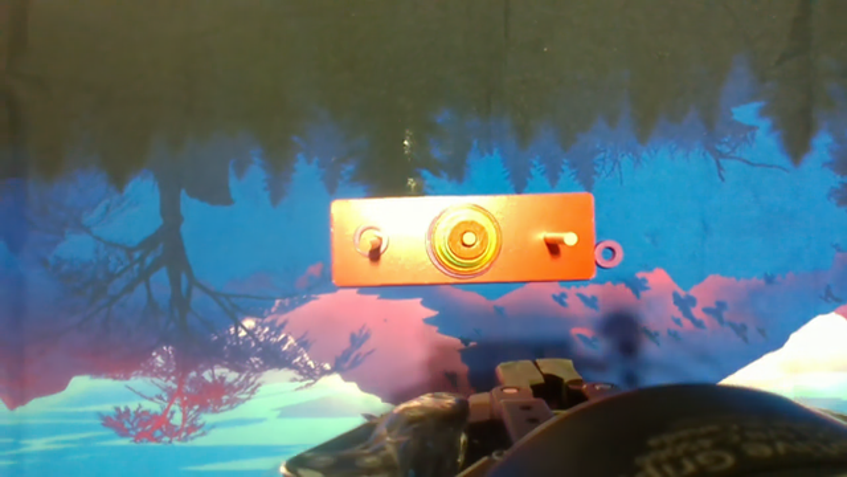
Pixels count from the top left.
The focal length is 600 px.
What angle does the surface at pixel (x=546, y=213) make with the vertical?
89°
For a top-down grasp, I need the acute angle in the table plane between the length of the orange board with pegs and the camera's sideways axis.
2°
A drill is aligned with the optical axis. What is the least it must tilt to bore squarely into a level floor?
0°
